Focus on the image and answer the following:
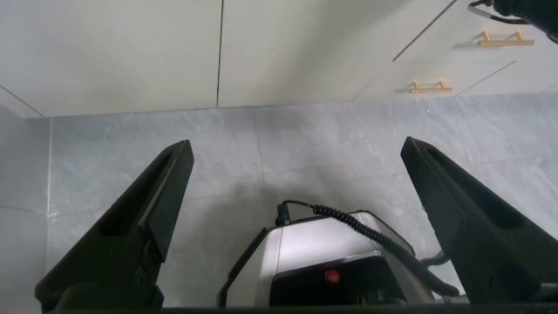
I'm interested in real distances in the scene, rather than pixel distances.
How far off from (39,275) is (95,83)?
0.433 meters

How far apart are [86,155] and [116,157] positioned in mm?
70

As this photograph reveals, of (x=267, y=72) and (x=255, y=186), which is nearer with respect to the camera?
(x=267, y=72)

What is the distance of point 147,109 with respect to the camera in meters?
0.689

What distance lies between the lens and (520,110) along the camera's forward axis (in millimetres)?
1151

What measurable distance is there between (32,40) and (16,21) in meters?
0.039

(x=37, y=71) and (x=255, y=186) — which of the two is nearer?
(x=37, y=71)

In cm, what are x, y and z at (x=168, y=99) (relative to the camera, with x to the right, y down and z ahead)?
(-25.4, -14.6, 66.6)

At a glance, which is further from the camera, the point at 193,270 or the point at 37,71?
the point at 193,270

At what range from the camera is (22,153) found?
609 mm

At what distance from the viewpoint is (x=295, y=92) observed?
736mm

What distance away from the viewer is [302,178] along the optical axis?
0.853m

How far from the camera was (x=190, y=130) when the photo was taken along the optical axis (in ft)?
2.663

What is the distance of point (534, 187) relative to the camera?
104.3cm

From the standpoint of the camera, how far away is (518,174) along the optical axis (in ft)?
3.435

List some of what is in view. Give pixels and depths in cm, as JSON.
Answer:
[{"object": "grey tiled floor", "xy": [104, 149], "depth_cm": 74.4}]

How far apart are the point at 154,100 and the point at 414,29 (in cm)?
57.3

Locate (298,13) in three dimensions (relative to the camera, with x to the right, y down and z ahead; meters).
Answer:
(0.035, -0.241, 0.459)
